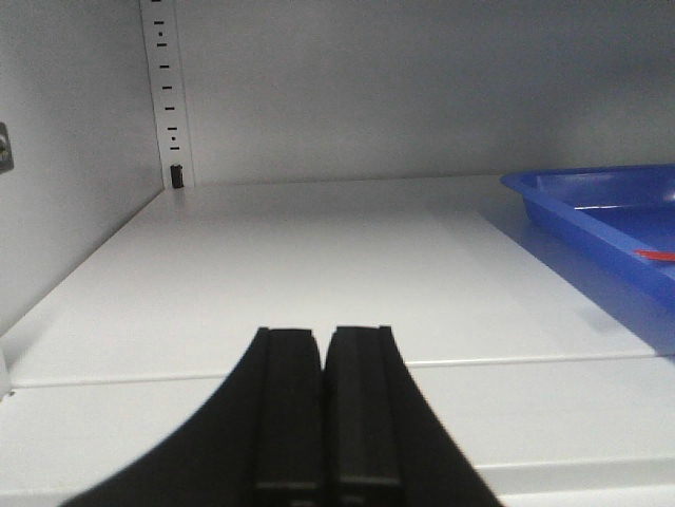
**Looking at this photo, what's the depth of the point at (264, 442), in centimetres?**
approximately 7.7cm

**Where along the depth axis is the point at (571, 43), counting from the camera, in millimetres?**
approximately 532mm

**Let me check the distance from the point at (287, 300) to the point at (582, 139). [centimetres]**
approximately 43.1cm

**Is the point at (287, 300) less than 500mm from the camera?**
yep

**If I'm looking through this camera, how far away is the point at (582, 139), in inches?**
approximately 22.2in

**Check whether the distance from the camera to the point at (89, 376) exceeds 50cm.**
nope

